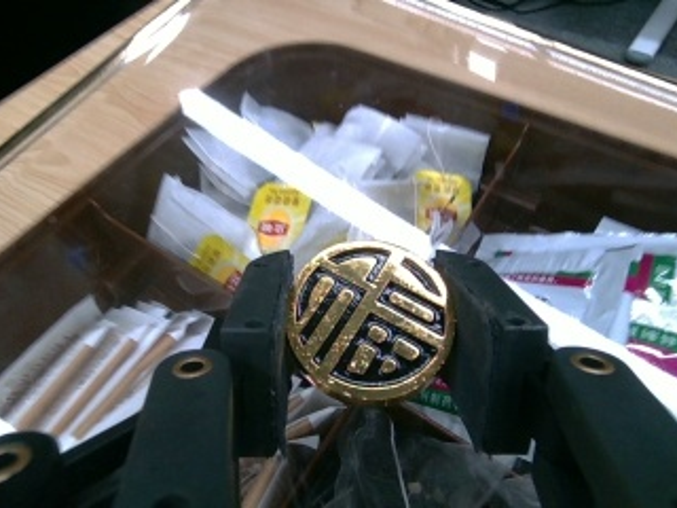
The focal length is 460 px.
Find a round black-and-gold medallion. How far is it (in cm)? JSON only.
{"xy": [371, 320], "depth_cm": 8.8}
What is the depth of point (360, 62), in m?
0.211
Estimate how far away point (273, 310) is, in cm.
7.7
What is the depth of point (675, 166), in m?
0.162
